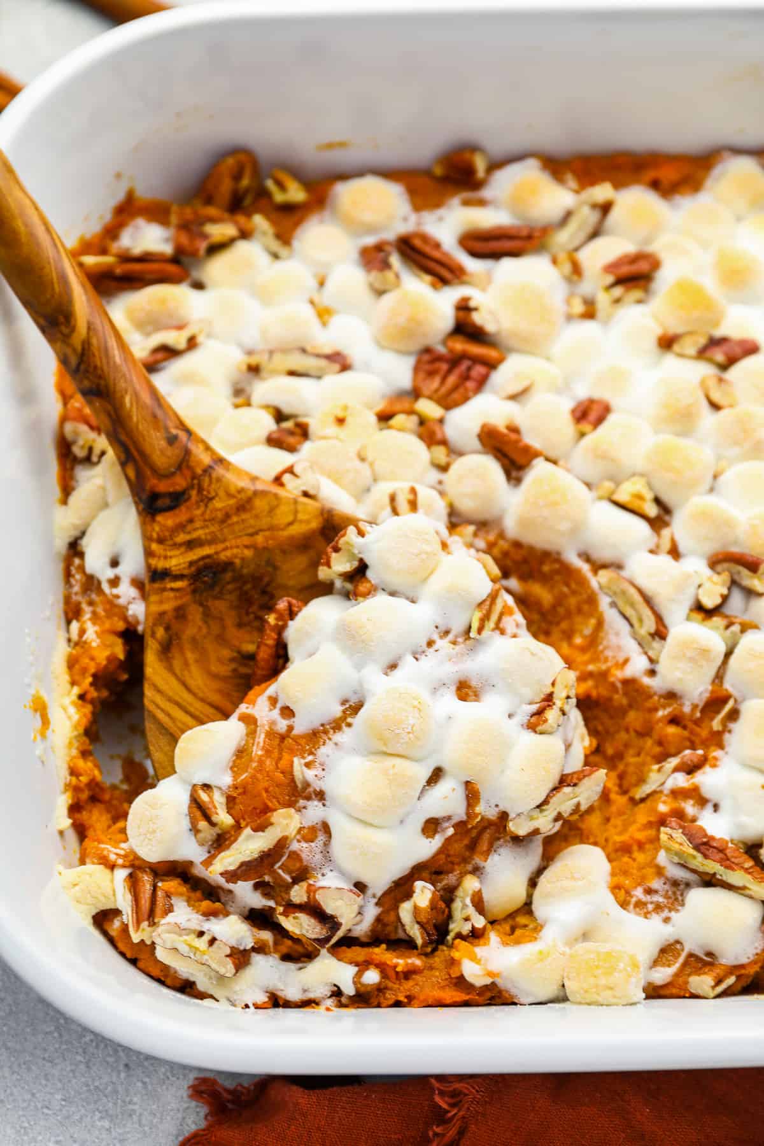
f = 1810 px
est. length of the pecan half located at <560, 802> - 2.4 cm.
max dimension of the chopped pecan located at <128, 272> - 2.6 cm.
